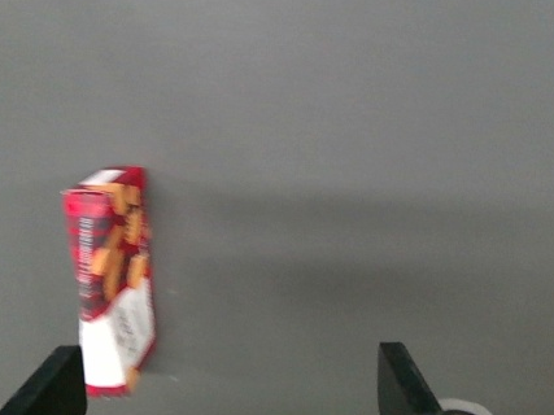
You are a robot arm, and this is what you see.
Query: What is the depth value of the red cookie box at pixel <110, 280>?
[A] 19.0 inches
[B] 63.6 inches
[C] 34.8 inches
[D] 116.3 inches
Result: A
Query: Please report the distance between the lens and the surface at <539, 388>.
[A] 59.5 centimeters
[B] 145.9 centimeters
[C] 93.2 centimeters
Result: A
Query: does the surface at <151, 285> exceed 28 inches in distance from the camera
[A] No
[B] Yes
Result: A
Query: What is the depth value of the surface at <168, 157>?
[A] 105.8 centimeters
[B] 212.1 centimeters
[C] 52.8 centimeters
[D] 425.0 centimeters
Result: C
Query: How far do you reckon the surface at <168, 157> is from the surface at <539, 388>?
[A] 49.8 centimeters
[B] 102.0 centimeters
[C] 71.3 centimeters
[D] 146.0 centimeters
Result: A
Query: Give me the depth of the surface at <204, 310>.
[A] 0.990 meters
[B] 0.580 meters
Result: B
